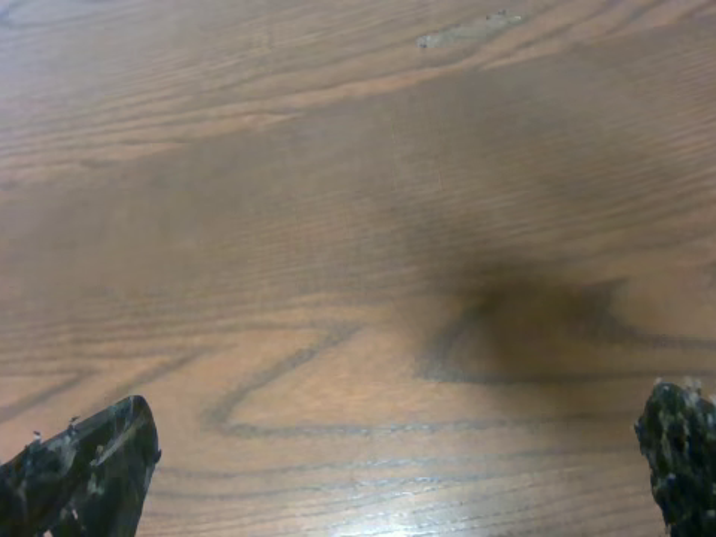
Which one's nearer, pixel column 266, row 38 or pixel column 709, row 178? -> pixel column 709, row 178
Which one's nearer, pixel column 694, row 178 or pixel column 115, row 319? -> pixel column 694, row 178
Which one's nearer, pixel column 33, row 388 or pixel column 467, row 424? -> pixel column 467, row 424
How much distance separates the camera from pixel column 337, row 85, in millimeters? -> 390
